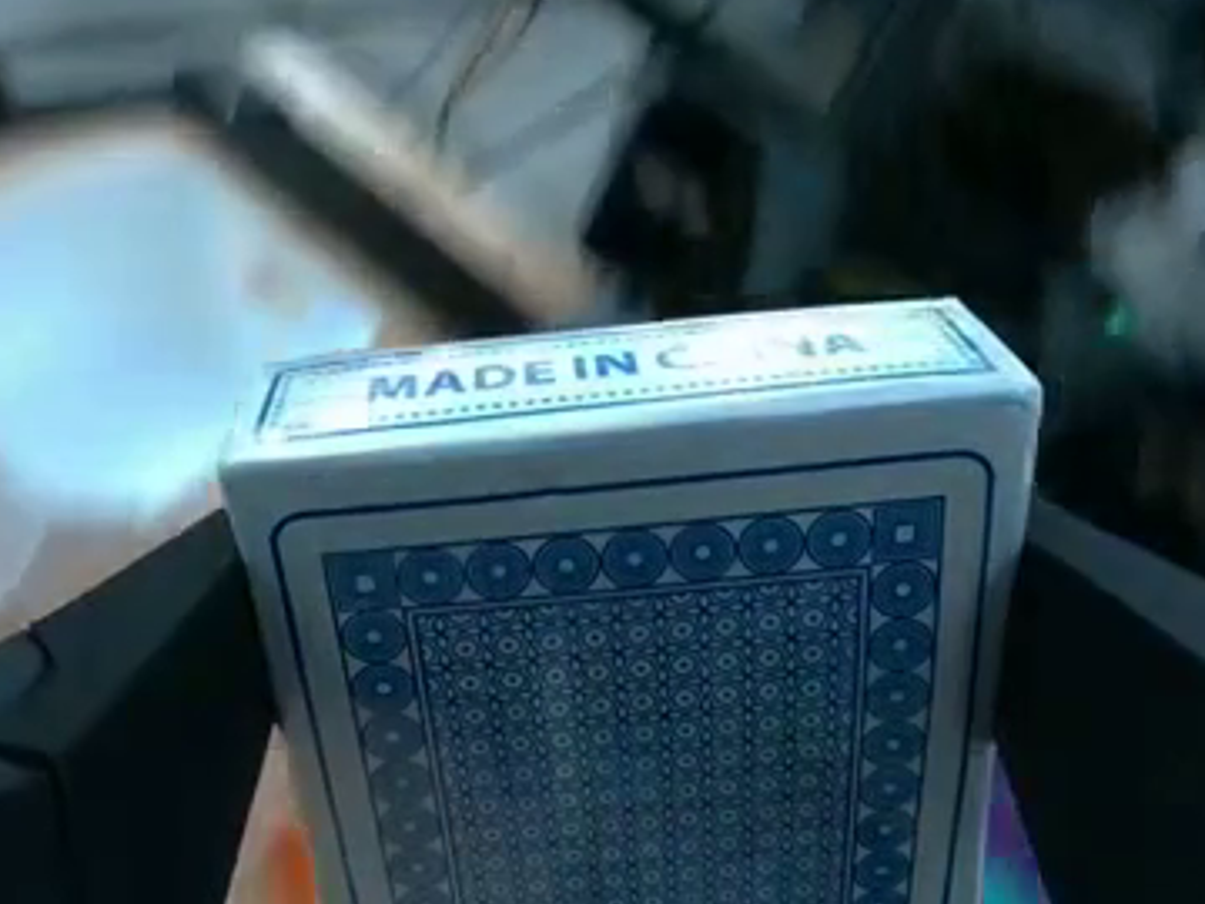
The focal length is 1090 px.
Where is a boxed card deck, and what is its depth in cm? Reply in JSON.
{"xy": [644, 621], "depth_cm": 8.8}
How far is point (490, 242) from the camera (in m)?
0.77
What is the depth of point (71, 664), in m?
0.07
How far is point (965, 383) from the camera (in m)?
0.08
